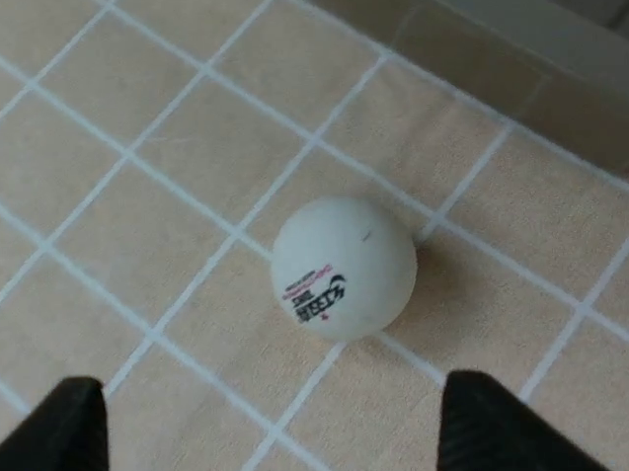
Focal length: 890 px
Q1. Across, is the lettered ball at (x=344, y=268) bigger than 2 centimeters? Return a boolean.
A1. True

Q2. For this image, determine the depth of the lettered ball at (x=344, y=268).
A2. I'd estimate 234 millimeters.

